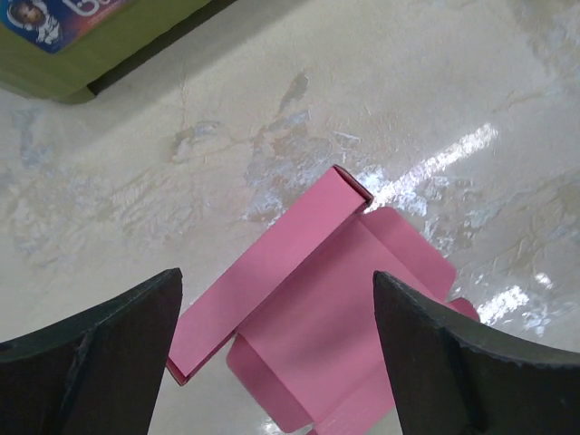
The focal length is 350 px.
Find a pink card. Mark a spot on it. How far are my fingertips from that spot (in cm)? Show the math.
Where the fingertips would meet: pixel (276, 278), depth ≈ 14.8 cm
Pink card: pixel (294, 298), depth ≈ 24.6 cm
Forward = object depth - fingertip depth = 24.6 - 14.8 = 9.8 cm
Right of the fingertips ≈ 0.8 cm
Down from the fingertips ≈ 3.0 cm
Distance = √(forward² + right² + down²) = √(9.8² + 0.8² + 3.0²) = 10.3 cm
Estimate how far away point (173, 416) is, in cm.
25.3
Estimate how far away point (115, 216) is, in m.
0.281
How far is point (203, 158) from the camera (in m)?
0.271
